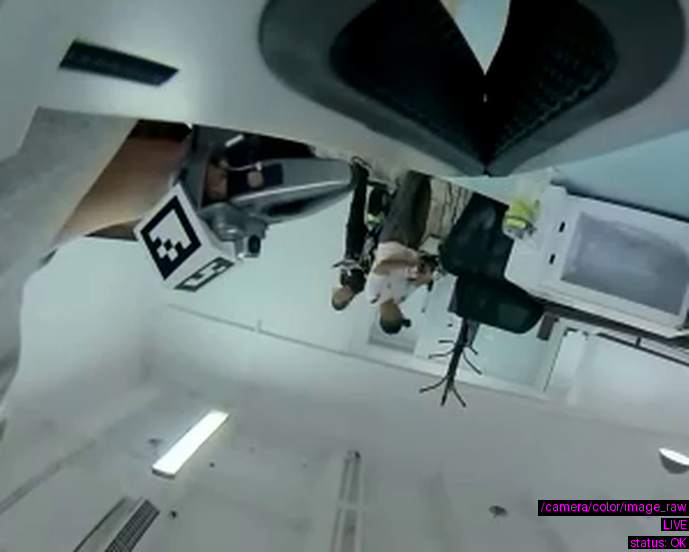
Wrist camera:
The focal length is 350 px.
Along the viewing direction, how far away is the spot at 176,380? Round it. About 502 centimeters
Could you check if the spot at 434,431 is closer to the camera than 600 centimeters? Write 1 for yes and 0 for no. 1
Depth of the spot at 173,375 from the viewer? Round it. About 503 centimeters
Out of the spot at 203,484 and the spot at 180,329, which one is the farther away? The spot at 180,329
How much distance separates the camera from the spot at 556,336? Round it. About 422 centimeters
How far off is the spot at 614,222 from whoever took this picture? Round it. About 63 centimeters
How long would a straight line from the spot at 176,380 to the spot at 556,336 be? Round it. About 547 centimeters
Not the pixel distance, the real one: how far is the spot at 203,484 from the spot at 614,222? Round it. About 419 centimeters
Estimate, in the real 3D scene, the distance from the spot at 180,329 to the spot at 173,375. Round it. About 67 centimeters
